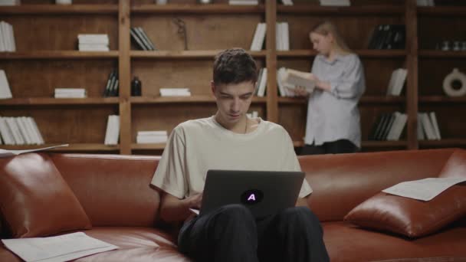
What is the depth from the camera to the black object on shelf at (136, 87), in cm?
443.4
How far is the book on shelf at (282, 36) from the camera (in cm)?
450.0
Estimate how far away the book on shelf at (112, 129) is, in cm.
438.3
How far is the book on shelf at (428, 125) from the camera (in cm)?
467.2
